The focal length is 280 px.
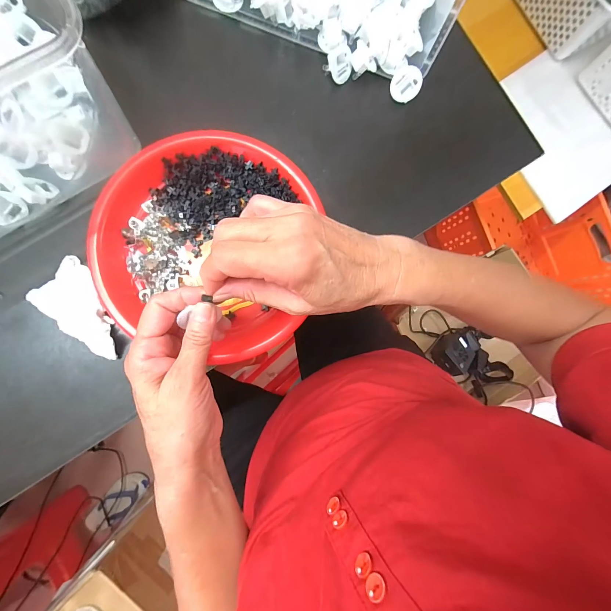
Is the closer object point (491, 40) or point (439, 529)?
point (439, 529)

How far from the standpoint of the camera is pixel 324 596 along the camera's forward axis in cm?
17.7

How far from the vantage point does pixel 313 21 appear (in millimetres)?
309

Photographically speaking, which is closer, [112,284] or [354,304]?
[354,304]

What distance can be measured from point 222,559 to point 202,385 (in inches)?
5.83

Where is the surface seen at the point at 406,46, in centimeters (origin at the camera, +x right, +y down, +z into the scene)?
(11.2, -28.6, 31.2)

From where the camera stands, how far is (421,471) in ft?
0.692

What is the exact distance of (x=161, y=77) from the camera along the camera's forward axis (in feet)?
1.190

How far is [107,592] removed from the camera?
52.9cm

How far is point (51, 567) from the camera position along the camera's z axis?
74.2 centimetres

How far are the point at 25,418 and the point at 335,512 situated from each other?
0.317 metres

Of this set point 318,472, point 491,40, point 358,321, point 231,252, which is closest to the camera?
point 231,252

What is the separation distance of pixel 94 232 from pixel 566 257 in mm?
1400

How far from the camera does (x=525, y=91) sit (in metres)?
0.616

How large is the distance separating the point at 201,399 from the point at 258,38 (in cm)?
40.6

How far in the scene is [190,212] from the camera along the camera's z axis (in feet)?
0.977

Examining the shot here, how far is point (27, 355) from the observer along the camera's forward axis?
0.953 feet

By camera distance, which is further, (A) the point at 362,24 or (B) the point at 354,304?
(A) the point at 362,24

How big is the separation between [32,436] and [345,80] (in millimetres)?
507

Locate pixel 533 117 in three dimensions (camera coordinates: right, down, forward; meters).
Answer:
(0.498, -0.411, 0.618)

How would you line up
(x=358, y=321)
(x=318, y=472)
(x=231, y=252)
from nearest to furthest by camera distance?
(x=231, y=252) < (x=318, y=472) < (x=358, y=321)

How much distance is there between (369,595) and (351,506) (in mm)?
53

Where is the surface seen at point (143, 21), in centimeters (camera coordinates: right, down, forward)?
(-18.8, -32.9, 32.8)
